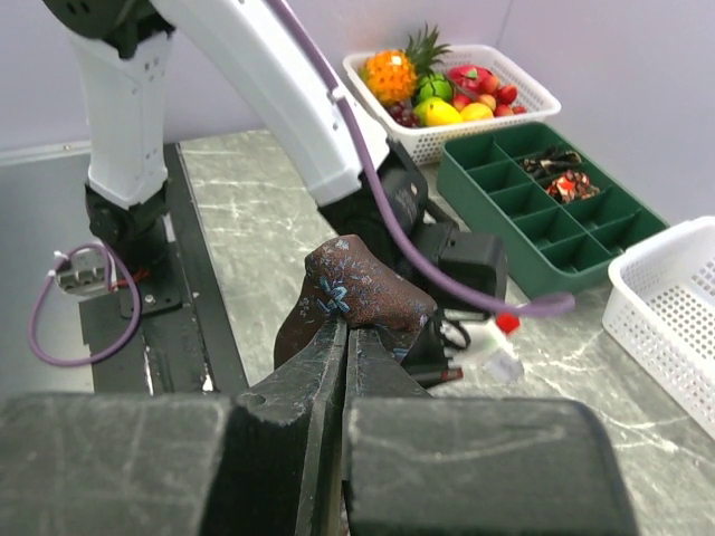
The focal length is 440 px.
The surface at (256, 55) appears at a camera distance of 27.9 centimetres.
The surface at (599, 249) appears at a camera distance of 62.6 centimetres.
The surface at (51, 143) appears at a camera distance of 71.9 centimetres.
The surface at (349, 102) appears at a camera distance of 31.6 centimetres.
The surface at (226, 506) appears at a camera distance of 3.5 centimetres.
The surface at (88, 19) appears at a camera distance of 29.3 centimetres.
